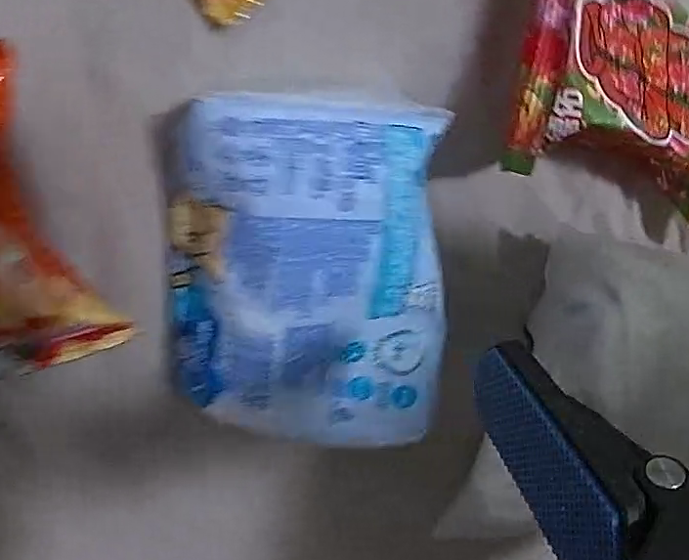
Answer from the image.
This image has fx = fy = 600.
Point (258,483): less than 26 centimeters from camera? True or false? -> True
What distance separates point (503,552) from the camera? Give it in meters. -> 0.248 meters
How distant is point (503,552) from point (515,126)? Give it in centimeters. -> 19.0 centimeters
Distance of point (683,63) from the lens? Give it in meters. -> 0.167 meters
